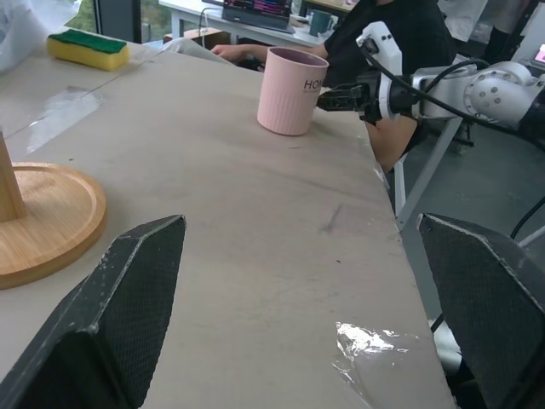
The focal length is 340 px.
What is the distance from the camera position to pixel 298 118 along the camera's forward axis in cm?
42.2

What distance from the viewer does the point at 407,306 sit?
24.5 cm

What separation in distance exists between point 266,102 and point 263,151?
71 millimetres

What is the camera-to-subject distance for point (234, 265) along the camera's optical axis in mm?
239

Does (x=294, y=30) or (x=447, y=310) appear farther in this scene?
(x=294, y=30)

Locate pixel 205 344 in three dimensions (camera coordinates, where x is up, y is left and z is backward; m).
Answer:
(-0.077, 0.038, -0.185)

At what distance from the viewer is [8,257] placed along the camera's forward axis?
193 millimetres

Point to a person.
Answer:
[400, 42]

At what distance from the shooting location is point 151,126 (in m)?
0.384

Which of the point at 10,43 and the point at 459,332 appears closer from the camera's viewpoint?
the point at 459,332

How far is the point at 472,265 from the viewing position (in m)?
0.076

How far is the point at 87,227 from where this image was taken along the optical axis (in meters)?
0.226

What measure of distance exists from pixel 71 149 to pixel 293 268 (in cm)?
23.9

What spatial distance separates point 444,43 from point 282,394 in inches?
32.47

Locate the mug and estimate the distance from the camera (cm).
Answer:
(291,92), 39.8 cm

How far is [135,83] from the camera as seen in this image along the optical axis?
0.483 meters

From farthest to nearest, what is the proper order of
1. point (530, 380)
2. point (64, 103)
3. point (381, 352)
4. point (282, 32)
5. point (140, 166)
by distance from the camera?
point (282, 32), point (64, 103), point (140, 166), point (381, 352), point (530, 380)

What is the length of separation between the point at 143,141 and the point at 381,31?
29.3cm

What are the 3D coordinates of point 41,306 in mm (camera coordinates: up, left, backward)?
(-56, 130, -185)
